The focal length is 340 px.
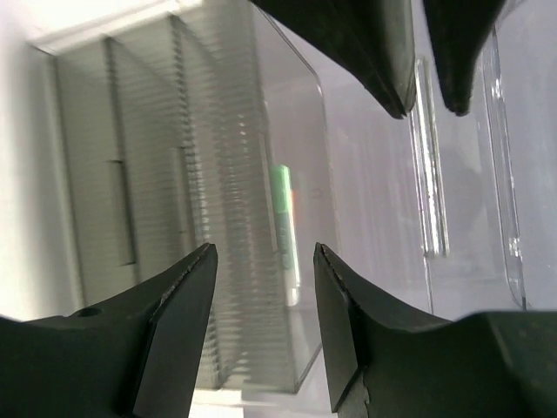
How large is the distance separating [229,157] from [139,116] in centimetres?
7.1

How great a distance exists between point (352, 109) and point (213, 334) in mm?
331

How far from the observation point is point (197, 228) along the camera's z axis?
212mm

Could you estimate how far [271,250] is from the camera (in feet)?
0.657

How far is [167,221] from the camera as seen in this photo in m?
0.218

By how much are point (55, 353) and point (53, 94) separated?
0.843 ft

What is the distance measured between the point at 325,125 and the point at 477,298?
276mm

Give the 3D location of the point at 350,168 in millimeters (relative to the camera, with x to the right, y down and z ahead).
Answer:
(92, -59, 438)

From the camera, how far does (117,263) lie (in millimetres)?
232

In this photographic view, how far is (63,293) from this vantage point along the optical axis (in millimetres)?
235

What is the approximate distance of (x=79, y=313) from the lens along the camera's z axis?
0.248ft

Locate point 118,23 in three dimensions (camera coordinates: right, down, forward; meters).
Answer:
(-0.106, -0.126, 0.223)

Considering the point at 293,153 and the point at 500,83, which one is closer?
the point at 293,153

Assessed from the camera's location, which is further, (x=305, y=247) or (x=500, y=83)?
(x=500, y=83)

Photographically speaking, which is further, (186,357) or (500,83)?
(500,83)

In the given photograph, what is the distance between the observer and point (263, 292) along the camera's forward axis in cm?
20.2

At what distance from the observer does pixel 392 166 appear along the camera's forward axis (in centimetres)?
42.2

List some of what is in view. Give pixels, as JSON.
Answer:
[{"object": "mint-green marker", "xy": [283, 222]}]
